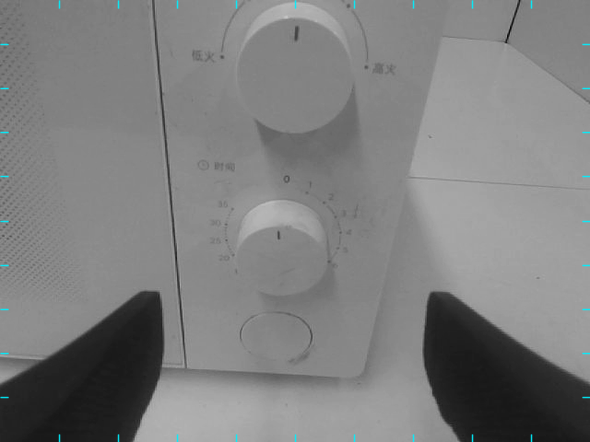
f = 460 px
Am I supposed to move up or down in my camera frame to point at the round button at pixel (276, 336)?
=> down
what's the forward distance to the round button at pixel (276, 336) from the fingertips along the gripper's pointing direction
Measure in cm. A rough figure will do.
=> 9cm
